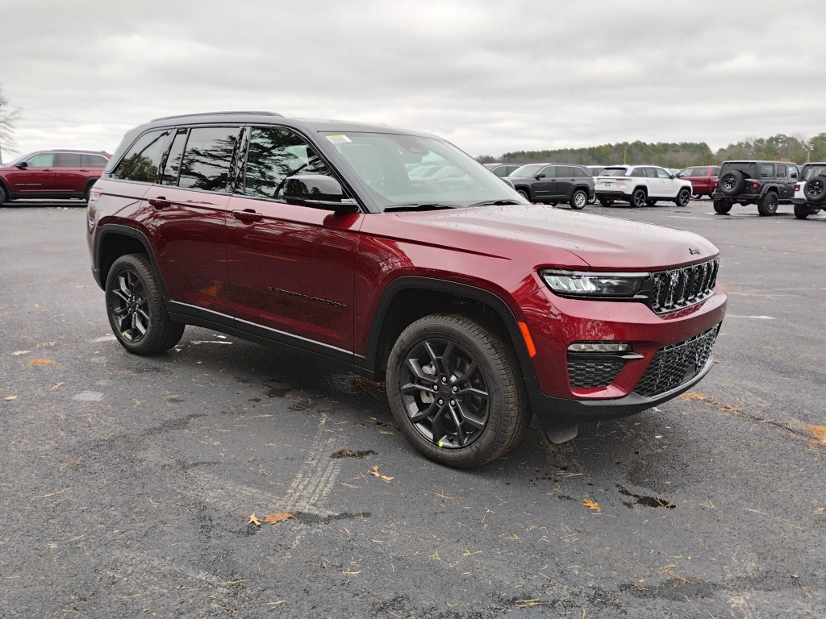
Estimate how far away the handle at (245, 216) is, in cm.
396.3
